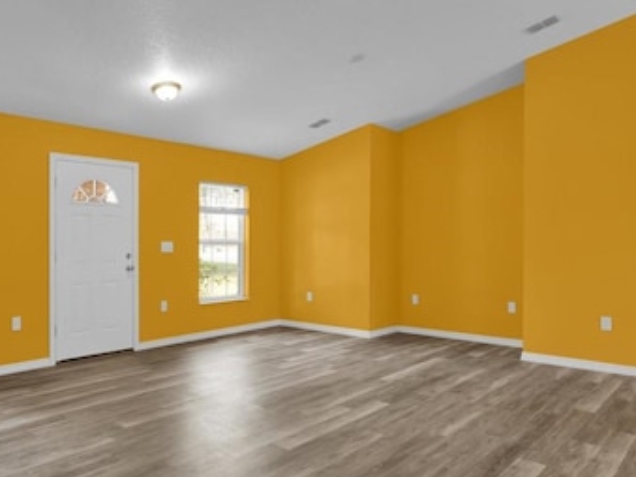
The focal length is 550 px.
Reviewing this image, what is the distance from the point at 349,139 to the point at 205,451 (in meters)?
4.84

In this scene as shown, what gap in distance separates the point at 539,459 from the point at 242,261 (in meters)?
4.85

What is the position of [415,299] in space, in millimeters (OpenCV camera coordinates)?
(1234, 798, 7383)

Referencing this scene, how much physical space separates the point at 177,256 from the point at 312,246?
77.2 inches

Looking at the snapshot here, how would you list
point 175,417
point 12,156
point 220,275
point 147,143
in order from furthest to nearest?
1. point 220,275
2. point 147,143
3. point 12,156
4. point 175,417

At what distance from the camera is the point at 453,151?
707cm

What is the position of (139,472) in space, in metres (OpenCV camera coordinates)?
(-0.94, 1.22, 2.76)

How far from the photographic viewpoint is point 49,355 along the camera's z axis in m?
5.04

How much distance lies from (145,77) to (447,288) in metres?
4.48

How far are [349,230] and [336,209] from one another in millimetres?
354

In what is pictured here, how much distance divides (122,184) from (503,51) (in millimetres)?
4070

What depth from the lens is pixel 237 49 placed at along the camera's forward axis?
4292mm

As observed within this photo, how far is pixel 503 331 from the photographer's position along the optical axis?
667cm

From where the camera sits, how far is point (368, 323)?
6849 millimetres

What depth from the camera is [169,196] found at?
6270 mm

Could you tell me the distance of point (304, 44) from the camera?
4.44 meters

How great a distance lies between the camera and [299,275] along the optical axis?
767 cm

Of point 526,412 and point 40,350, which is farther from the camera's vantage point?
point 40,350

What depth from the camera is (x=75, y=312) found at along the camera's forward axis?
5297mm

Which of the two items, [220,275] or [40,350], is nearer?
[40,350]

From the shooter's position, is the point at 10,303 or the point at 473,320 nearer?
the point at 10,303

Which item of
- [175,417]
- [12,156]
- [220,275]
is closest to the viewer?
[175,417]

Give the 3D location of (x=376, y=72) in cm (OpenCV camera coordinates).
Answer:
(53, -159, 532)
